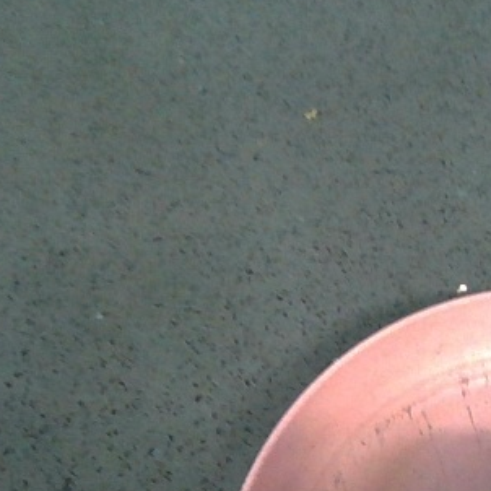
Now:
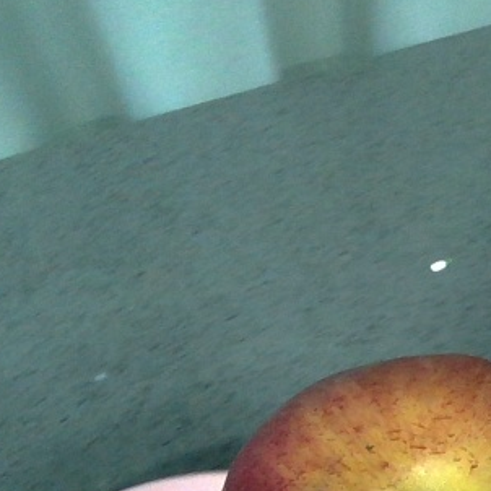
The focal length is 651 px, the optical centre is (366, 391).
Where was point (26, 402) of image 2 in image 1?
[387, 196]
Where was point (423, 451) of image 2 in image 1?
moved
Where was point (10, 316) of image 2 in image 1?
[370, 115]
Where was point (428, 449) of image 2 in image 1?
moved
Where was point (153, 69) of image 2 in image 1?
out of view
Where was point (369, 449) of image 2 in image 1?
moved
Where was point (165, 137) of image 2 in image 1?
out of view
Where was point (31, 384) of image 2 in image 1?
[392, 181]
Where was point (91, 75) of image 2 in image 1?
out of view
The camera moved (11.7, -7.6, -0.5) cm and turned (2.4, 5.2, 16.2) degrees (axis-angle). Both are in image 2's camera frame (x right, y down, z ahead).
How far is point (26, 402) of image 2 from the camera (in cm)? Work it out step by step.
In image 1: (387, 196)
Lens distortion: small
With the camera's turn undone = (387, 196) rotated by (-2.4, -5.2, -16.2) degrees = (278, 234)
Parallax in x = 278 - 26 = 252 px
Pixels from centre = 278 - 366 = -88 px
Depth = (focal length · move right - pixels from centre · move ahead) / parallax = (651 · 11.7 - (-88) · (-0.5)) / 252 = (7616.7 - 44) / 252 = 7572.7 / 252 = 30.1 cm
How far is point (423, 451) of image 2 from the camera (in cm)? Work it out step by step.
In image 1: it moved, so can't triangulate
Depth by eye ≈ 9.0 cm
